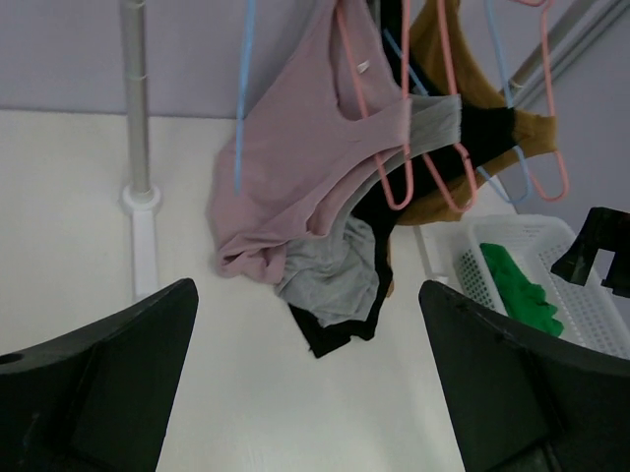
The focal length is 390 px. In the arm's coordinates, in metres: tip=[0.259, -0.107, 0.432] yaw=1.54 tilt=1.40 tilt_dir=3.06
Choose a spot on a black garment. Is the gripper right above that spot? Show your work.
Black garment: at (486, 128)
Spot straight below the gripper: (212, 410)
Gap right in the image: about 0.233 m
Gap up in the image: about 0.265 m
Image right, in the arm's axes = (cos(yaw), sin(yaw)) = (cos(1.54), sin(1.54)) = (0.031, 1.000)
Image up, in the arm's axes = (-sin(yaw), cos(yaw)) = (-1.000, 0.031)
Move = gap right * image right + gap up * image up = 0.233 * (0.031, 1.000) + 0.265 * (-1.000, 0.031) = (-0.258, 0.241) m
Target = tip + move = (0.259, -0.107) + (-0.258, 0.241) = (0.001, 0.134) m
Distance to move = sqrt((-0.258)^2 + 0.241^2) = 0.353 m
Lined up (within 0.02 m)? 0.353 >= 0.02, so no
